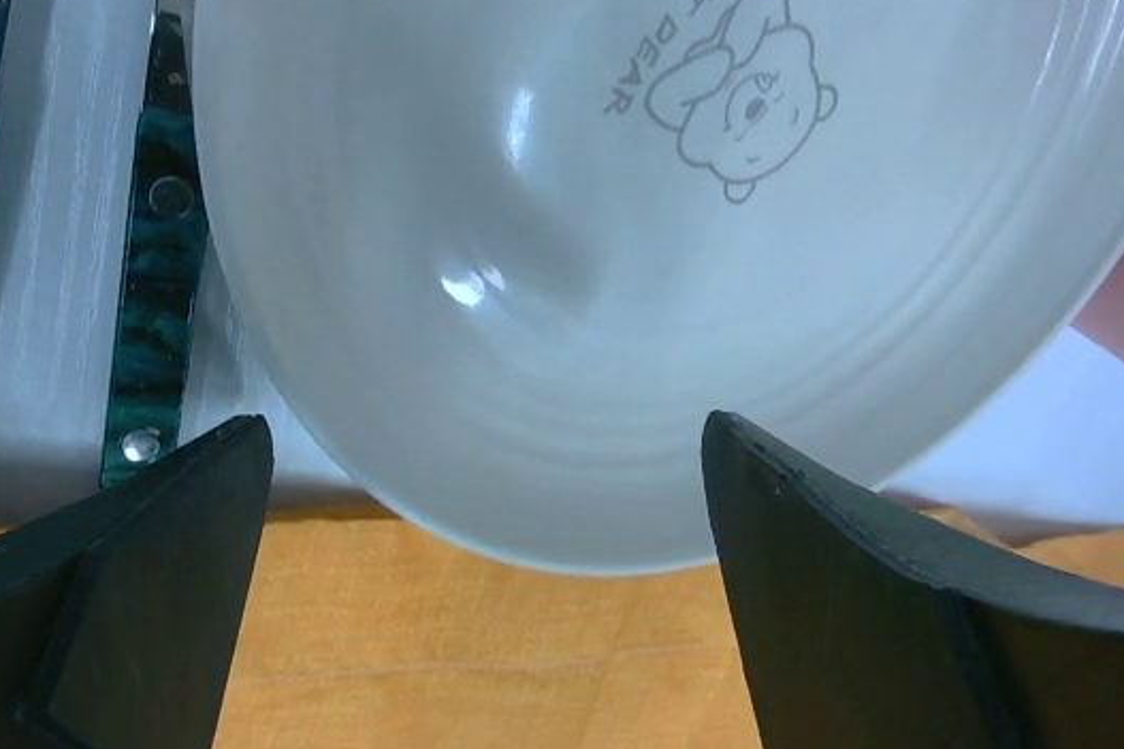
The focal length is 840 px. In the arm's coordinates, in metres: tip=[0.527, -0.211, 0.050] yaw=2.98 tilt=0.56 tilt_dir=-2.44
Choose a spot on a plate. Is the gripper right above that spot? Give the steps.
Plate: pixel (611, 129)
Going straight down, the gripper lands at: (443, 378)
Error right in the image ~ 0.034 m
Error up in the image ~ 0.047 m
Image right, in the arm's axes = (cos(yaw), sin(yaw)) = (cos(2.98), sin(2.98)) = (-0.987, 0.161)
Image up, in the arm's axes = (-sin(yaw), cos(yaw)) = (-0.161, -0.987)
Move = error right * image right + error up * image up = 0.034 * (-0.987, 0.161) + 0.047 * (-0.161, -0.987) = (-0.041, -0.041) m
Target = tip + move = (0.527, -0.211) + (-0.041, -0.041) = (0.486, -0.252) m
Length of the move = sqrt((-0.041)**2 + (-0.041)**2) = 0.058 m
Lined up (within 0.02 m)? 0.058 >= 0.02, so no
